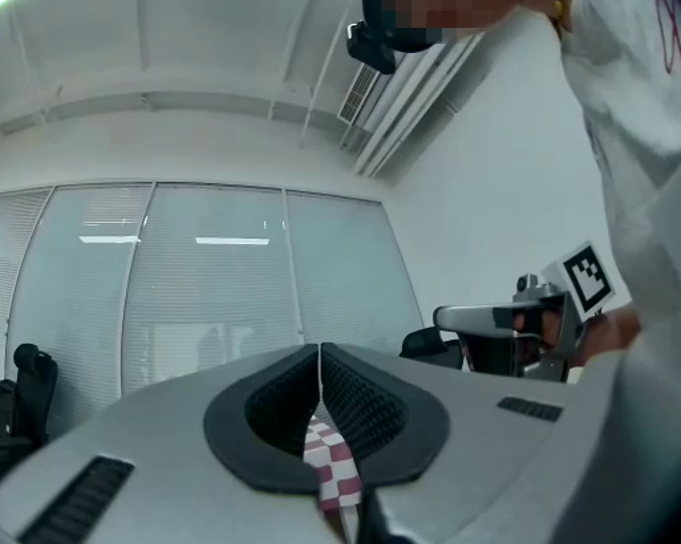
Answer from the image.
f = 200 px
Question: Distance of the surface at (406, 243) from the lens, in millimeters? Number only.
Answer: 2067

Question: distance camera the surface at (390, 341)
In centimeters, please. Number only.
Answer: 155.7

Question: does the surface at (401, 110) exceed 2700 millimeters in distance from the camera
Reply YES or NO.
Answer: NO.

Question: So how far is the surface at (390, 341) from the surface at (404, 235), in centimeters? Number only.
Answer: 112.2

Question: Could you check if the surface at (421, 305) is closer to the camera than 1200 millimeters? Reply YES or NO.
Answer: NO.

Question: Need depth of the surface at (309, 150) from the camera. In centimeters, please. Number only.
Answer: 196.1

